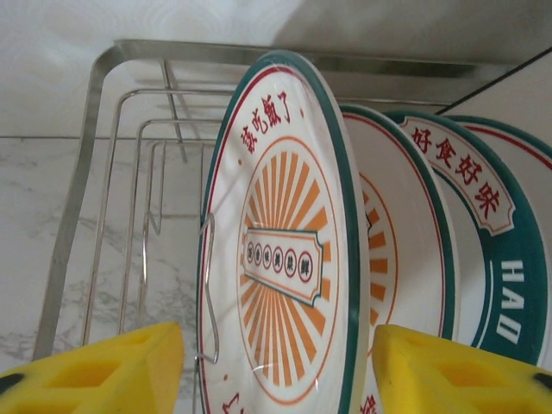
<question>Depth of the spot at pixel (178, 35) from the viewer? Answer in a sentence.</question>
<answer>From where the picture was taken, the spot at pixel (178, 35) is about 19.6 centimeters away.</answer>
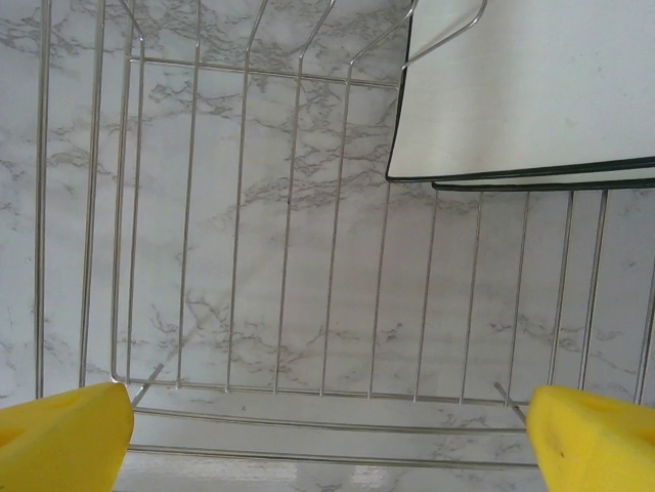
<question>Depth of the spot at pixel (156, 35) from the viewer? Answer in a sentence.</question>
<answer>From where the picture was taken, the spot at pixel (156, 35) is about 25.8 centimeters away.</answer>
